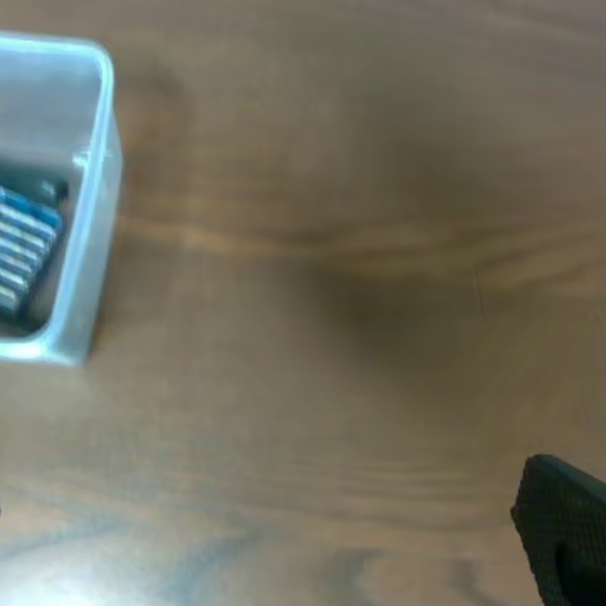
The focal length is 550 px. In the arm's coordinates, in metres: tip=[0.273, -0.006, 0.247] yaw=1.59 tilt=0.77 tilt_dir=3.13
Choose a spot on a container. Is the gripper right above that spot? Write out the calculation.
Container: pixel (14, 90)
Spot straight below the gripper: (237, 497)
Offset right in the image ≈ -0.147 m
Offset up in the image ≈ 0.244 m
Image right, in the arm's axes = (cos(yaw), sin(yaw)) = (cos(1.59), sin(1.59)) = (-0.019, 1.000)
Image up, in the arm's axes = (-sin(yaw), cos(yaw)) = (-1.000, -0.019)
Move = offset right · image right + offset up · image up = -0.147 · (-0.019, 1.000) + 0.244 · (-1.000, -0.019) = (-0.241, -0.152) m
Goal = tip + move = (0.273, -0.006) + (-0.241, -0.152) = (0.032, -0.158) m
Distance to move = √((-0.241)² + (-0.152)²) = 0.285 m
Lined up (within 0.02 m)? 0.285 ≥ 0.02, so no
